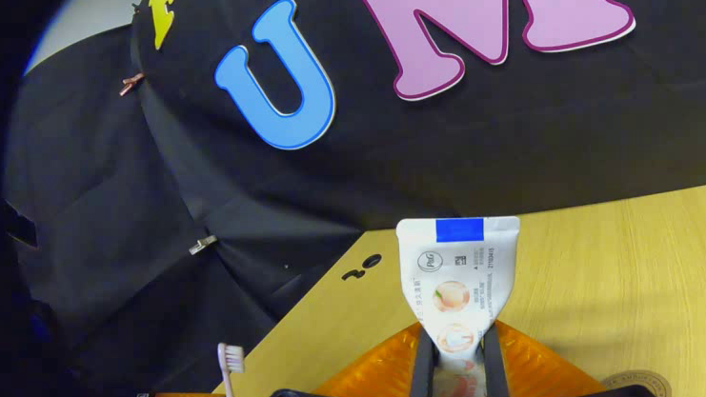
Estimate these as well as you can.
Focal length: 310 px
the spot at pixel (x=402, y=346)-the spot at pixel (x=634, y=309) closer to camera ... The spot at pixel (x=402, y=346)
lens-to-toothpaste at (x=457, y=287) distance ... 11.6cm
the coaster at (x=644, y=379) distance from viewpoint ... 13.5cm
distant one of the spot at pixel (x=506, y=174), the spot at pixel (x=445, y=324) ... The spot at pixel (x=506, y=174)
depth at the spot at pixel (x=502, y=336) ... 11.1cm
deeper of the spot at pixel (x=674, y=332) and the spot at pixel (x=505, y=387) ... The spot at pixel (x=674, y=332)
